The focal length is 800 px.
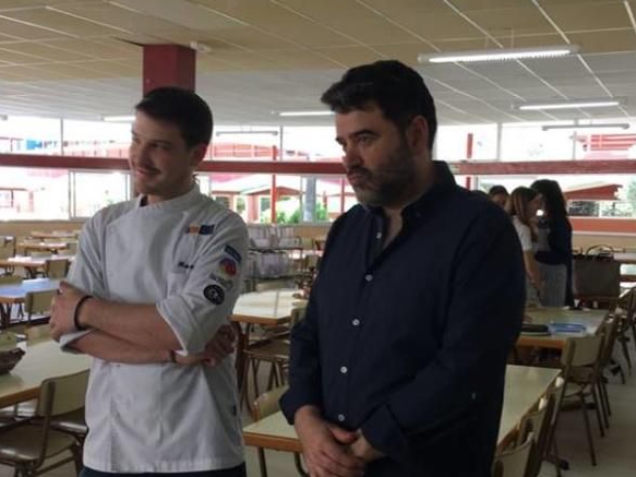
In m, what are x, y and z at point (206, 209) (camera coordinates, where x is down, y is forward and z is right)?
(-0.07, 1.95, -0.27)

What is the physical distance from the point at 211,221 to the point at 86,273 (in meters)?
0.33

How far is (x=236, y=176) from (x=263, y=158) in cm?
161

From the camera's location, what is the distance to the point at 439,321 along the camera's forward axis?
1.46 metres

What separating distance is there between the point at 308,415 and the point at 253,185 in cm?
1840

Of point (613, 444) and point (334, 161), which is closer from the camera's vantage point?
point (613, 444)

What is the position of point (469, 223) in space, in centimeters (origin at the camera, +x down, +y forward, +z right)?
(-3, 146, 27)

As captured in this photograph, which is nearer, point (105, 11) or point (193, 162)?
point (193, 162)

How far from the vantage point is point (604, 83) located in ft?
35.5

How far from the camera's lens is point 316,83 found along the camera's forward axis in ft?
36.8

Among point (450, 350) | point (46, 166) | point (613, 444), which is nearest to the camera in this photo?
point (450, 350)

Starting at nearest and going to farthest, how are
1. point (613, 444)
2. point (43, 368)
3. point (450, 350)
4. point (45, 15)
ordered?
point (450, 350), point (43, 368), point (613, 444), point (45, 15)

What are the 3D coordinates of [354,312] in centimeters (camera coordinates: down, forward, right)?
(14, 156, 7)

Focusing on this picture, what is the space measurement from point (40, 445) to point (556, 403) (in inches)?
83.1

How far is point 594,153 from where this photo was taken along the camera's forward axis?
55.8 ft

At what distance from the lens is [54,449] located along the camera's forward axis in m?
3.27

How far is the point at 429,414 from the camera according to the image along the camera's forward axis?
139cm

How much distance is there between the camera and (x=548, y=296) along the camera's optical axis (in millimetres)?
6027

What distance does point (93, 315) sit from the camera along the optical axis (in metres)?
1.80

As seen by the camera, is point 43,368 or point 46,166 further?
point 46,166

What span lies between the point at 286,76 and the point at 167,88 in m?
8.98

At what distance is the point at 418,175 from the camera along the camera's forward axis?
5.11ft

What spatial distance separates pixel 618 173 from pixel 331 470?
640 inches
